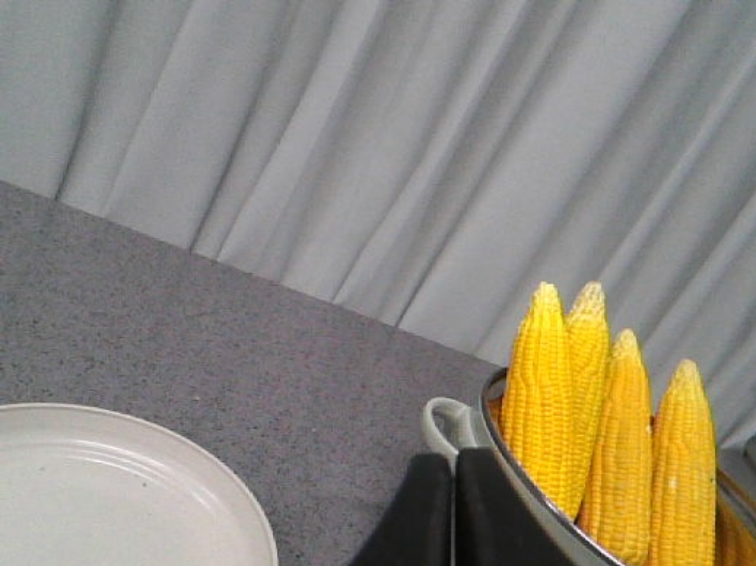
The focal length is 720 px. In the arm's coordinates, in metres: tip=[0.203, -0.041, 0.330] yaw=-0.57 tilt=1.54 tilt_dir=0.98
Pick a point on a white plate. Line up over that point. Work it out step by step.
White plate: pixel (140, 565)
Where the gripper would land: below the picture
Gap right in the picture ≈ -0.046 m
Gap up in the picture ≈ 0.199 m
Picture right, in the arm's axes = (cos(yaw), sin(yaw)) = (cos(-0.57), sin(-0.57)) = (0.842, -0.540)
Picture up, in the arm's axes = (-sin(yaw), cos(yaw)) = (0.540, 0.842)
Move = gap right · picture right + gap up · picture up = -0.046 · (0.842, -0.540) + 0.199 · (0.540, 0.842) = (0.069, 0.192) m
Target = tip + move = (0.203, -0.041) + (0.069, 0.192) = (0.272, 0.151) m
Length of the move = √(0.069² + 0.192²) = 0.204 m
Lined up to begin with (within 0.02 m)? 0.204 ≥ 0.02, so no
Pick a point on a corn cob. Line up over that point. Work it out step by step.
Corn cob: pixel (679, 565)
Where the gripper would land: below the picture
Gap right in the picture ≈ 0.267 m
Gap up in the picture ≈ 0.276 m
Picture right, in the arm's axes = (cos(yaw), sin(yaw)) = (cos(-0.57), sin(-0.57)) = (0.842, -0.540)
Picture up, in the arm's axes = (-sin(yaw), cos(yaw)) = (0.540, 0.842)
Move = gap right · picture right + gap up · picture up = 0.267 · (0.842, -0.540) + 0.276 · (0.540, 0.842) = (0.374, 0.088) m
Target = tip + move = (0.203, -0.041) + (0.374, 0.088) = (0.577, 0.047) m
Length of the move = √(0.374² + 0.088²) = 0.384 m
Lined up to begin with (within 0.02 m)? 0.384 ≥ 0.02, so no
